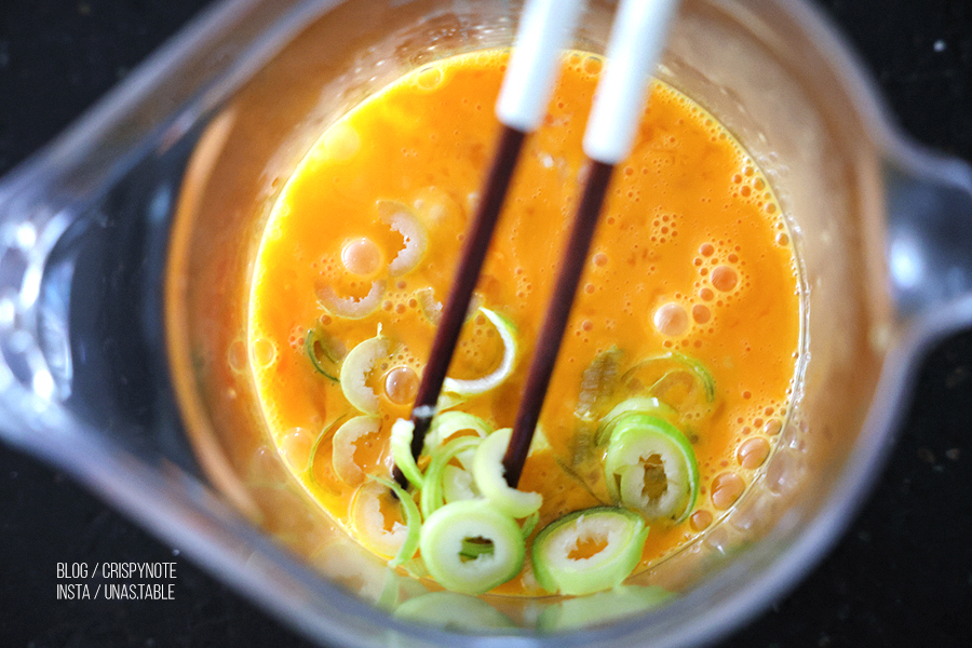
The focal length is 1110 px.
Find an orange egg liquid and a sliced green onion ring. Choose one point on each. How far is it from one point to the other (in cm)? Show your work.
Orange egg liquid: at (624, 306), depth ≈ 18.6 cm
Sliced green onion ring: at (594, 566), depth ≈ 17.4 cm
Difference in the image plane ≈ 4.1 cm
Depth difference = 18.6 - 17.4 = 1.2 cm
Straight-line distance = sqrt(difference in the image plane^2 + depth difference^2) = sqrt(4.1^2 + 1.2^2) = 4.3 cm
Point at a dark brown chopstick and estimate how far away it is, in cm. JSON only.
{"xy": [464, 287], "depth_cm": 15.9}
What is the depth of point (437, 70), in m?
0.193
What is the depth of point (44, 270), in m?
0.156
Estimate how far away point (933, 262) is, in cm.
14.7
